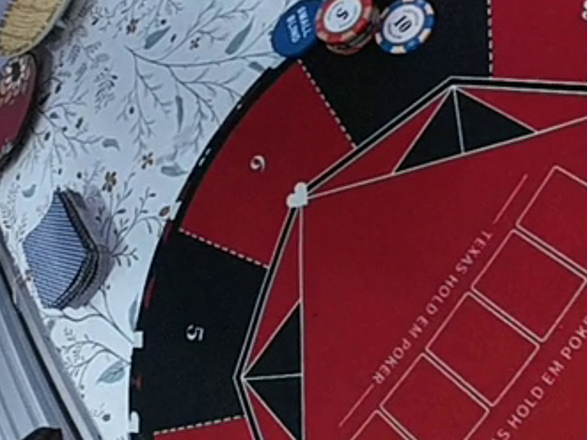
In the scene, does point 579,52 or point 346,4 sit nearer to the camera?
point 579,52

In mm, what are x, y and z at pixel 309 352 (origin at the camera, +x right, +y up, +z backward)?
(8, -72, -326)

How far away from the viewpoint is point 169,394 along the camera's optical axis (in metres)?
0.376

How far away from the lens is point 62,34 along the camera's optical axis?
633 millimetres

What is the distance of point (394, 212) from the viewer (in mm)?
321

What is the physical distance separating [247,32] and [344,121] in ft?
0.434

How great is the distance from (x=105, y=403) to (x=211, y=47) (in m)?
0.283

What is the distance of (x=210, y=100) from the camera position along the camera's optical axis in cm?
44.1

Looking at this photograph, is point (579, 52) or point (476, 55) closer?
point (579, 52)

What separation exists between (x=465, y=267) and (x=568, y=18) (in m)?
0.145

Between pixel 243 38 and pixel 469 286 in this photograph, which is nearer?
pixel 469 286

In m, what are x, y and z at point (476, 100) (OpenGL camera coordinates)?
(0.098, 0.063, -0.310)

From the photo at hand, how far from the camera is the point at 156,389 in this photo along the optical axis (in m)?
0.383

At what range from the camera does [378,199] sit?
0.329 m

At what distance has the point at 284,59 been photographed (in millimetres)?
407

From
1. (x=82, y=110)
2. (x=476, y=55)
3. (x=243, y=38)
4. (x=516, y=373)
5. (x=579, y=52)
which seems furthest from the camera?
(x=82, y=110)

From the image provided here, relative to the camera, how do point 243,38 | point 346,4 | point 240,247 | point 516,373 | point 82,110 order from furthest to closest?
1. point 82,110
2. point 243,38
3. point 240,247
4. point 346,4
5. point 516,373

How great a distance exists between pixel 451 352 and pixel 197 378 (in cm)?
16.3

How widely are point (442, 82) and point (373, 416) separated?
184 mm

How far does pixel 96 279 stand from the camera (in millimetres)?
456

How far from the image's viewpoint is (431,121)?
1.059 feet

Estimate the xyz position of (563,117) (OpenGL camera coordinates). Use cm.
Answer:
(13.4, 4.9, -27.7)

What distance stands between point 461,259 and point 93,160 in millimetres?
347
